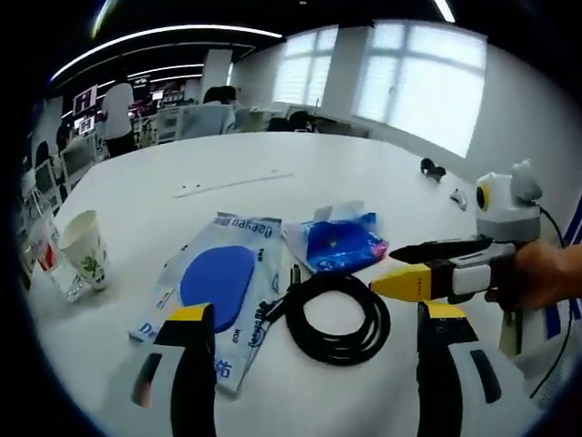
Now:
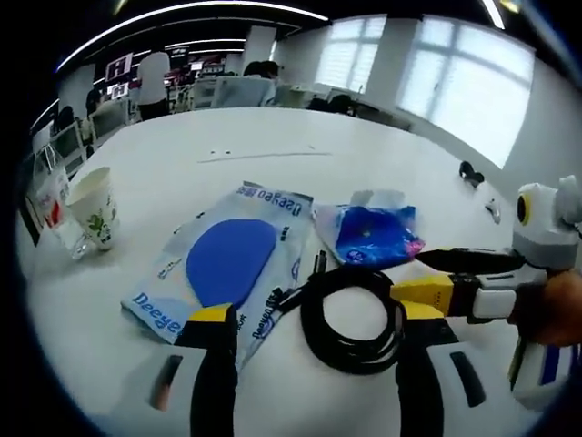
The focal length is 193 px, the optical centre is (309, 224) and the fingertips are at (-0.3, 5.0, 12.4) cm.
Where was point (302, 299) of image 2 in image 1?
[285, 308]
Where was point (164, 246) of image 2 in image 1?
[157, 279]
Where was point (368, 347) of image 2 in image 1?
[352, 339]
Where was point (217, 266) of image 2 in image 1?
[208, 290]
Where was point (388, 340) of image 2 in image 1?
[369, 330]
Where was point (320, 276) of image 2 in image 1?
[297, 286]
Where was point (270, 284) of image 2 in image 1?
[256, 300]
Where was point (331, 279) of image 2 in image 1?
[307, 287]
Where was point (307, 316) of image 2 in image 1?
[292, 322]
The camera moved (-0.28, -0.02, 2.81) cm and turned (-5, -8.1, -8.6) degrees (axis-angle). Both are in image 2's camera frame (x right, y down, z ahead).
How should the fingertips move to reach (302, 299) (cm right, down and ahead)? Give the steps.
Same point in image 1: (285, 308)
Lens distortion: too large to triangulate
Estimated depth: about 15.4 cm
Right of the camera: about -0.6 cm
Down from the camera: about 6.3 cm
Offset = (right, down, depth) - fingertips = (-0.6, 6.3, 15.4) - (-0.3, 5.0, 12.4) = (-0.3, 1.3, 3.0) cm
Between the fingers? no
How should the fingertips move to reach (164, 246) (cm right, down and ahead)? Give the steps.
Same point in image 1: (157, 279)
Lens distortion: too large to triangulate
Estimated depth: about 15.6 cm
Right of the camera: about -14.9 cm
Down from the camera: about 2.2 cm
Offset = (right, down, depth) - fingertips = (-14.9, 2.2, 15.6) - (-0.3, 5.0, 12.4) = (-14.6, -2.8, 3.2) cm
Between the fingers? no
